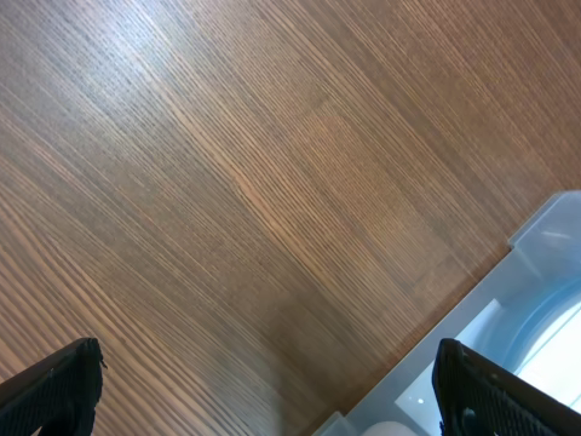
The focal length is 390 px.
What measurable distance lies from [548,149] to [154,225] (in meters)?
0.330

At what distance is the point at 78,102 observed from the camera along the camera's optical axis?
0.267 metres

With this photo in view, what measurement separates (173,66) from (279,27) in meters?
0.082

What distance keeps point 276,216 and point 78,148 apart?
0.496 ft

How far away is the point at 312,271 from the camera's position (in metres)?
0.314

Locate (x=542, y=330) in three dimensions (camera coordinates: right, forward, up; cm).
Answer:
(20.6, 32.8, -9.2)

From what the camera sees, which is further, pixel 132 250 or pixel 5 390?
pixel 132 250

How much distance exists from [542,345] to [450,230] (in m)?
0.120

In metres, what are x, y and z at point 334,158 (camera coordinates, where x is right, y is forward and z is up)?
(0.034, 0.307, 0.046)

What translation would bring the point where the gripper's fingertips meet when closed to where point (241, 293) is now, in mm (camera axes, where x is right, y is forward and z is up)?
(-33, 210, -25)

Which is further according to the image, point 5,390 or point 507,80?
point 507,80

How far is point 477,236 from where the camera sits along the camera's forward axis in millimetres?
338

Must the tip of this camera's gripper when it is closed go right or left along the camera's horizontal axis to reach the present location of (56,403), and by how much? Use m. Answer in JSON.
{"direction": "left", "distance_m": 0.040}

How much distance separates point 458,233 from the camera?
33.4 cm

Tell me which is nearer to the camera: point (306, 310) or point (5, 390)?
point (5, 390)

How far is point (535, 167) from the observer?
341mm

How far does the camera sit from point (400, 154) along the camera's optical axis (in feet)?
1.039

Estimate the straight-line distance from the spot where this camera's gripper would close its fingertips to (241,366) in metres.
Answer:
0.235

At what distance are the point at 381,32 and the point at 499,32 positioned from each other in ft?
0.326

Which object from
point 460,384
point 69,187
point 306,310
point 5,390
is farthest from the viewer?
point 306,310

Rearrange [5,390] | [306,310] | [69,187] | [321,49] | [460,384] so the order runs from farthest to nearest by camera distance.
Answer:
[306,310]
[321,49]
[69,187]
[460,384]
[5,390]

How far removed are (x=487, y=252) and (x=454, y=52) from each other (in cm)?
16.6

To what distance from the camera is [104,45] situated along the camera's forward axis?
0.874 feet

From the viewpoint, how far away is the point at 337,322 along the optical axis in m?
0.322

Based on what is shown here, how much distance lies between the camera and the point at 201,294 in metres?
0.299

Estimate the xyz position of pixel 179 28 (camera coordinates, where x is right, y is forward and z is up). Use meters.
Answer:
(-0.079, 0.275, 0.135)

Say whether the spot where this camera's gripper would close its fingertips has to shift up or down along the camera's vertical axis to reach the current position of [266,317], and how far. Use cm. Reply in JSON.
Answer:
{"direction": "down", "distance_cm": 4.5}
